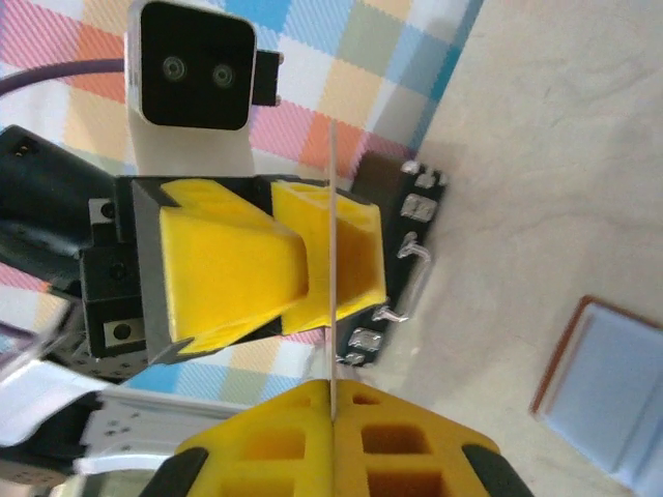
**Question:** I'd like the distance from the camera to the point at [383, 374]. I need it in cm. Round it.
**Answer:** 56 cm

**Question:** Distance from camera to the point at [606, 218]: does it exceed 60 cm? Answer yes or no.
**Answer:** No

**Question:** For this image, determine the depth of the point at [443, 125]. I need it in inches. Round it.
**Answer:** 23 in

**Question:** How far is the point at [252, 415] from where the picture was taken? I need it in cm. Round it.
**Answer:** 7 cm

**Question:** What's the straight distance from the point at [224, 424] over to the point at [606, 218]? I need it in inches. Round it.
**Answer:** 13 in

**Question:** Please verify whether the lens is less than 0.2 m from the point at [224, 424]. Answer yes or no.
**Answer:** Yes

